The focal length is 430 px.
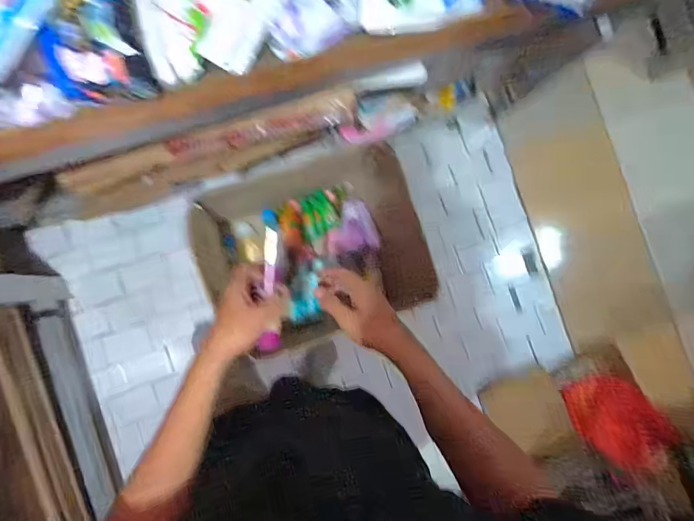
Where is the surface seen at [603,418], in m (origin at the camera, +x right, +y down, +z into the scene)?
(0.843, 0.520, 1.444)

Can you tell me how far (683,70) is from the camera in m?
1.573

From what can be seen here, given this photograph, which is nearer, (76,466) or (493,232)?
(76,466)

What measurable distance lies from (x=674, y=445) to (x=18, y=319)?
6.057ft

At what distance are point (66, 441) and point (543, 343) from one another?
150.6 cm

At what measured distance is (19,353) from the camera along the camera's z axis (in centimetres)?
106.1

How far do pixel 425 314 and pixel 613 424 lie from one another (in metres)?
0.687

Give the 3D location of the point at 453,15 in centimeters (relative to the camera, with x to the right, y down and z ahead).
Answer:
(16.3, -37.7, 66.7)

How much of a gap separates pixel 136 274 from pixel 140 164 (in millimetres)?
586

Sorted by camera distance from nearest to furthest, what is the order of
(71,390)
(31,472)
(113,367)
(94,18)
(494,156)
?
(94,18) < (31,472) < (71,390) < (113,367) < (494,156)

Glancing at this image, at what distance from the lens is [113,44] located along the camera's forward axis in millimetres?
516

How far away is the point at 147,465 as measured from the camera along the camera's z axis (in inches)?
17.30

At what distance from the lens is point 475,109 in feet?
4.799

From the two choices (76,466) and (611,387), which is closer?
(76,466)

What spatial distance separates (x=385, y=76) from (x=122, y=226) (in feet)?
3.207

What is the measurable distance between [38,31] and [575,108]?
1.777 metres

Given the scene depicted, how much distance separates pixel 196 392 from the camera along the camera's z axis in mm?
486

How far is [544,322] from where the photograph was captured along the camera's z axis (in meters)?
1.524

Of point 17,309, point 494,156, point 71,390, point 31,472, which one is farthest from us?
point 494,156

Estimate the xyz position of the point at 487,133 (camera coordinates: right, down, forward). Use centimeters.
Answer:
(47.9, -43.6, 148.8)

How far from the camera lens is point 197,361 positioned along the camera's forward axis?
0.503m

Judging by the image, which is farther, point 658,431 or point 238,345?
point 658,431

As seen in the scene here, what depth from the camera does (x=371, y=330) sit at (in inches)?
21.31
